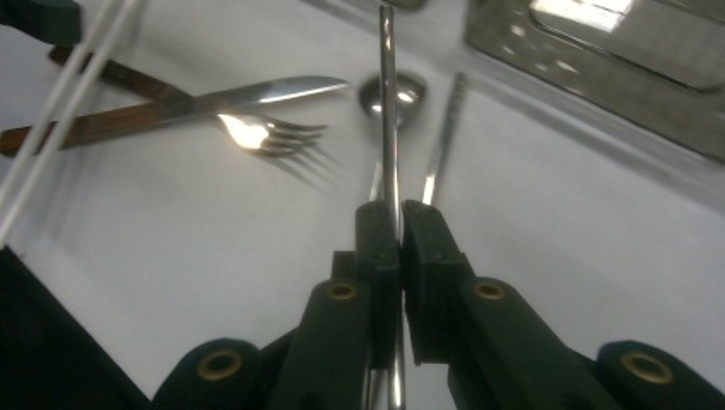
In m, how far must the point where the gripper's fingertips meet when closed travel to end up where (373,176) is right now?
0.080

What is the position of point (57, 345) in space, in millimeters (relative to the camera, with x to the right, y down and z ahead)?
(-144, 66, 174)

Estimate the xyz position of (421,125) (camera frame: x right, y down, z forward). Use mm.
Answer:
(32, -42, 198)

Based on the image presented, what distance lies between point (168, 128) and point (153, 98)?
2.0cm

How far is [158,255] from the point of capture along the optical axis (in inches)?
7.32

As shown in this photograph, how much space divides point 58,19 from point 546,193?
0.211m

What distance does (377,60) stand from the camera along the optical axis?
21.7 cm

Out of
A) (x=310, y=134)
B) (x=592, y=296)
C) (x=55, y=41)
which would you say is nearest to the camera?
(x=55, y=41)

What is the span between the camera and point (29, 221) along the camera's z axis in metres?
0.201

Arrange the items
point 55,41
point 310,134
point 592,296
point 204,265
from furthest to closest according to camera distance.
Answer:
1. point 310,134
2. point 204,265
3. point 592,296
4. point 55,41

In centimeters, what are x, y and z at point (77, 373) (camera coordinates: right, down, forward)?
(-13.0, 7.7, 16.8)

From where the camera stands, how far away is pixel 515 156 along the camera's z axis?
0.185 metres

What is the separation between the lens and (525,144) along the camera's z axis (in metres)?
0.187

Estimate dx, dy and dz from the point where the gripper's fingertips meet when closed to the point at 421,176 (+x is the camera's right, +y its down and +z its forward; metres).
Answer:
(0.021, -0.021, 0.074)

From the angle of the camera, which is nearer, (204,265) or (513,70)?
(204,265)

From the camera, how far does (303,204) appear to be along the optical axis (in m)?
0.188

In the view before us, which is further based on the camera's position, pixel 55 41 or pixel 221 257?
pixel 221 257

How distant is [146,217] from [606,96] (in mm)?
240

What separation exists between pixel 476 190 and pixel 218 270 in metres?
0.131

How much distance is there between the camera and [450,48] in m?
0.214

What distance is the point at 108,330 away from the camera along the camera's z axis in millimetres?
174

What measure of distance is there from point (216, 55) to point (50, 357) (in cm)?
18.4

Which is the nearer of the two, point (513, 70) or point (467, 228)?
point (467, 228)

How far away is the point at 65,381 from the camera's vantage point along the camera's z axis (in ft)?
0.548

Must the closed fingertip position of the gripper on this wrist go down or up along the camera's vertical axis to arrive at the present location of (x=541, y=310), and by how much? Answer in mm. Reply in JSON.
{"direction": "down", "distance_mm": 38}

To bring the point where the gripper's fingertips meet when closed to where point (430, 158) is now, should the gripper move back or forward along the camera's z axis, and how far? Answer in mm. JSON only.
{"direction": "forward", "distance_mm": 78}
